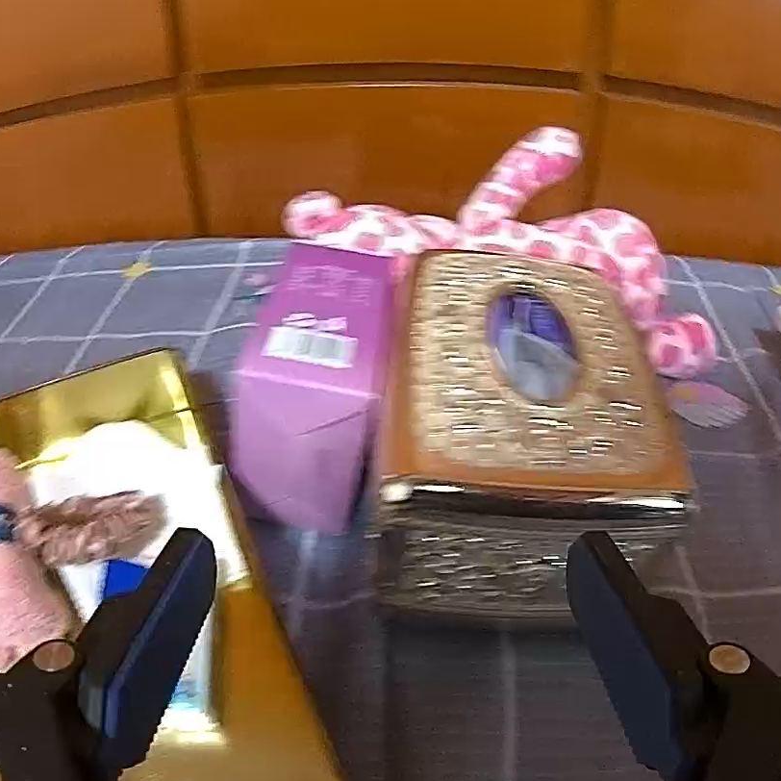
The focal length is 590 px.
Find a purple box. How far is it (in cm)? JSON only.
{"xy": [311, 364], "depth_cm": 24.4}
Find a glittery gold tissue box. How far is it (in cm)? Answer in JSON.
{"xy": [530, 429], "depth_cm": 20.4}
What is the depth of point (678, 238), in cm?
55.5
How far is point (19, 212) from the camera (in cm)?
57.5
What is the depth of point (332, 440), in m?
0.25
